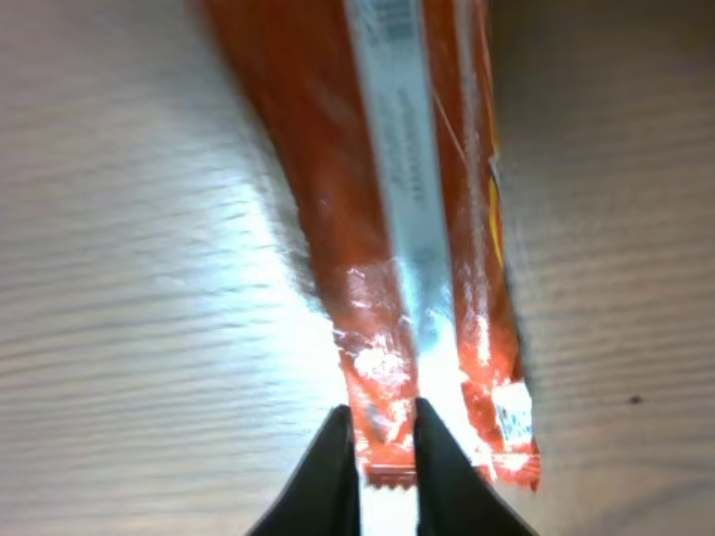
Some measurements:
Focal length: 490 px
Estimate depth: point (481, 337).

Estimated at 105 mm.

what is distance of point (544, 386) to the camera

I'd say 130 mm.

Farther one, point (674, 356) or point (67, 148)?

Looks like point (674, 356).

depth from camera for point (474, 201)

That's 91 mm.

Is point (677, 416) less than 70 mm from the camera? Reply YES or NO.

NO.

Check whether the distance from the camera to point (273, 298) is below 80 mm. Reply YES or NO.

NO.

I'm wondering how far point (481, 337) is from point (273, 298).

Somewhere around 49 mm.

